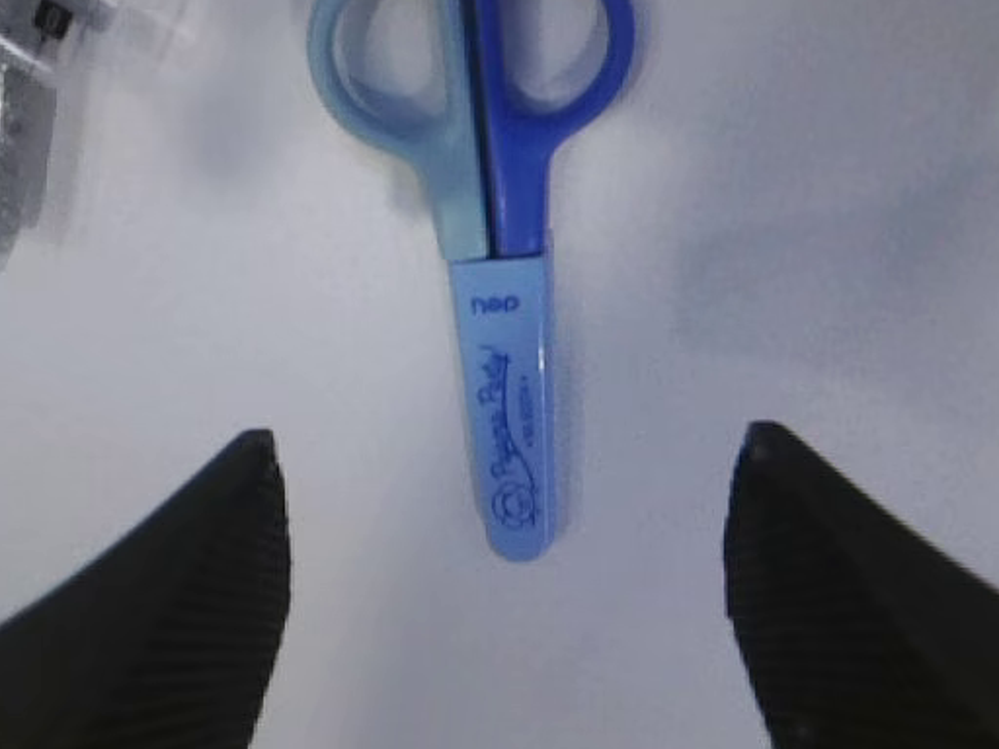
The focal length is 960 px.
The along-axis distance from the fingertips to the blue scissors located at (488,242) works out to 2.2 inches.
